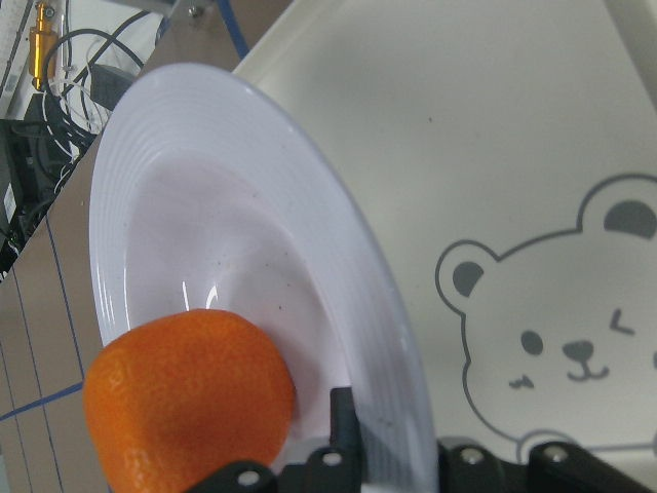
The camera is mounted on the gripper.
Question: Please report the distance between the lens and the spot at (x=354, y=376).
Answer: about 12.4 centimetres

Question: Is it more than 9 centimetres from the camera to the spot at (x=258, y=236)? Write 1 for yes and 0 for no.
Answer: 1

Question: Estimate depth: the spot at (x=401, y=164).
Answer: about 23.0 centimetres

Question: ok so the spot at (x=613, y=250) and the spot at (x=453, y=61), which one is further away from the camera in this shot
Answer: the spot at (x=453, y=61)

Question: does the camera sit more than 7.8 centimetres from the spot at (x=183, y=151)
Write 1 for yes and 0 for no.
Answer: 1

